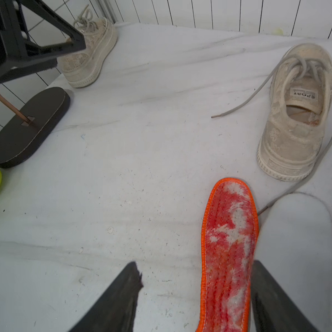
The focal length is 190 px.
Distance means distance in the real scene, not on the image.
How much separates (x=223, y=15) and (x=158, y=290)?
1.908 ft

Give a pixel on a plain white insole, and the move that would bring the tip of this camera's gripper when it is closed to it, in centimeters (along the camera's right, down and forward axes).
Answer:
(297, 244), offset (15.0, 4.2, 11.7)

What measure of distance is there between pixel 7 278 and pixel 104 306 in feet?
1.151

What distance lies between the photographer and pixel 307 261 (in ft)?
0.653

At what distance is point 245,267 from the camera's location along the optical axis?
0.210 meters

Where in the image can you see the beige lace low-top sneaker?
(297, 115)

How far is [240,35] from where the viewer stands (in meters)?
0.467

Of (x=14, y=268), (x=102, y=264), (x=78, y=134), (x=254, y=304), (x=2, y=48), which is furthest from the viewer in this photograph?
(x=78, y=134)

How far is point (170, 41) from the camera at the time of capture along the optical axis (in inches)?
21.27

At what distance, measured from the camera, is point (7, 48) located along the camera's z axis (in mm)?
189

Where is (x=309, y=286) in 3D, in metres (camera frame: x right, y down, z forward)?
(0.163, 0.128, 0.188)

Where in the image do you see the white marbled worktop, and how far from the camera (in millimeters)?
(121,172), 355 millimeters

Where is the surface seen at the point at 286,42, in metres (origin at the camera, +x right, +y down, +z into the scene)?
(0.289, -0.277, 0.404)

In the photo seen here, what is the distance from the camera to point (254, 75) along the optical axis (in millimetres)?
377

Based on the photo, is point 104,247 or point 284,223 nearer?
point 284,223

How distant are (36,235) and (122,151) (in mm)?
189

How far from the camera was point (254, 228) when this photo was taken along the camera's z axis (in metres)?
0.228

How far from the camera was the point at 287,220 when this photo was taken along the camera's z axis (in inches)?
8.93

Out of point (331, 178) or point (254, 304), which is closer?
point (254, 304)

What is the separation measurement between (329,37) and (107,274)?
0.606 metres
